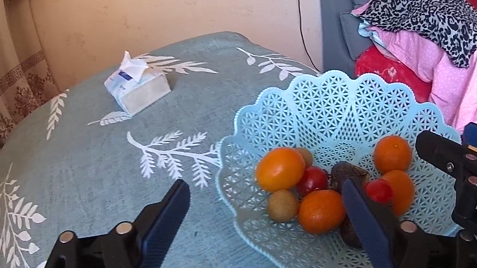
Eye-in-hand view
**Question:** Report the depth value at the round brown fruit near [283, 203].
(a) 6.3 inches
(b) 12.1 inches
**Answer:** a

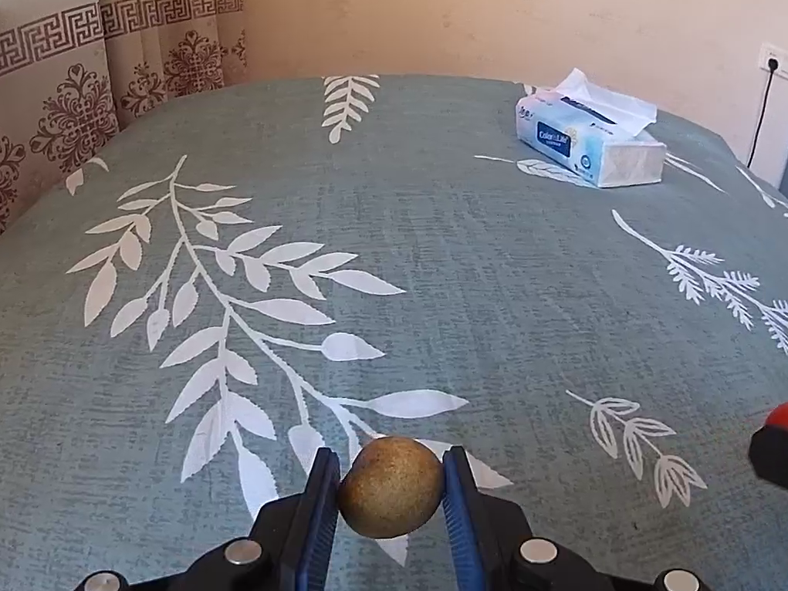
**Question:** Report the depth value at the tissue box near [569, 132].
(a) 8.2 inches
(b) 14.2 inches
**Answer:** b

